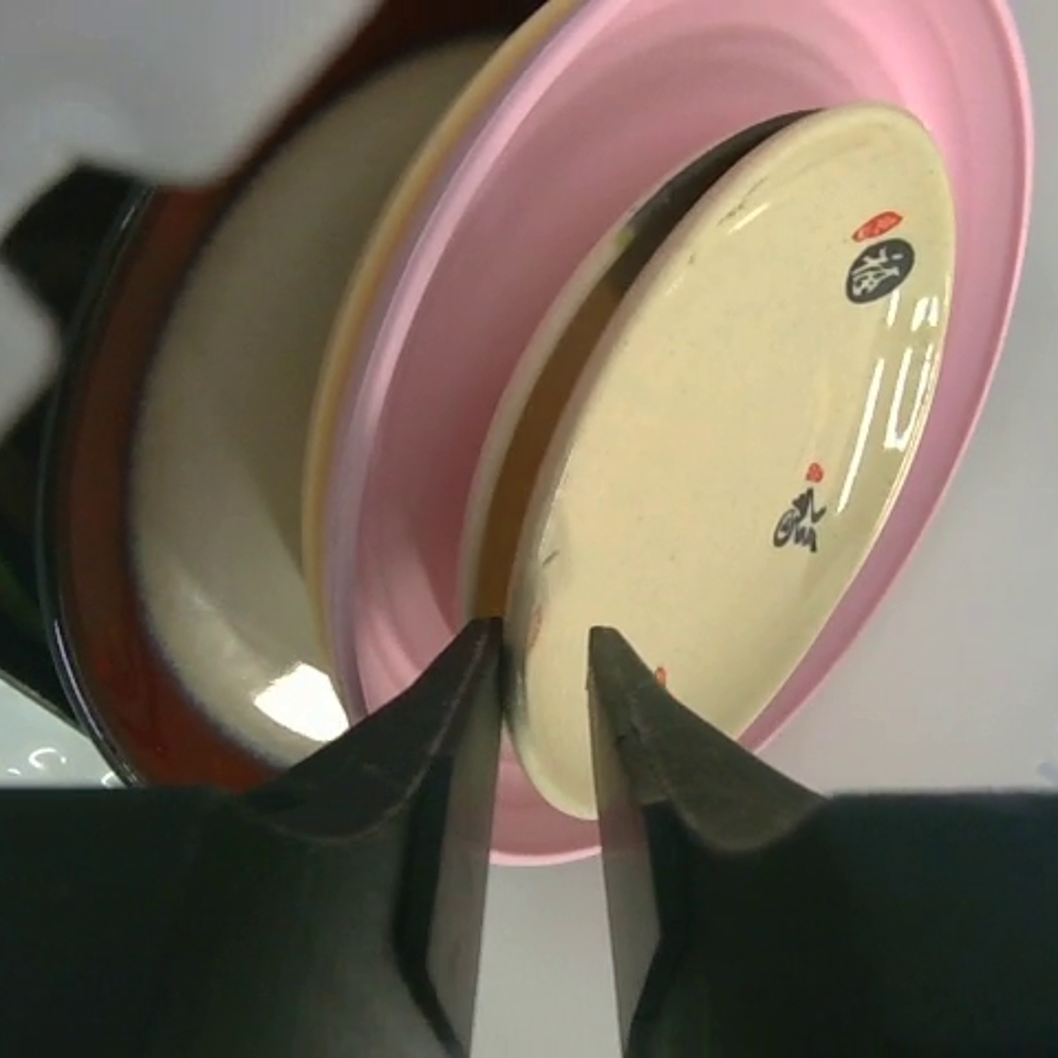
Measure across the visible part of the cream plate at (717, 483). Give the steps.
Actual span ≈ 13.3 cm
Edge pixels: (554, 804), (901, 110)
Span in pixels = √((901 - 554)² + (804 - 110)²) = 776 px
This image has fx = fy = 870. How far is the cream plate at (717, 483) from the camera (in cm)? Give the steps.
Distance from the camera = focal length · actual span / span in pixels = 870 · 13.3 / 776 = 14.9 cm
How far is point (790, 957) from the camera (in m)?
0.035
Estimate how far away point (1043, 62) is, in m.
0.193
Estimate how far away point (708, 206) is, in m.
0.126
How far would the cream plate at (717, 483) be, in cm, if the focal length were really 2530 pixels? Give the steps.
Distance from the camera = focal length · actual span / span in pixels = 2530 · 13.3 / 776 = 43.4 cm
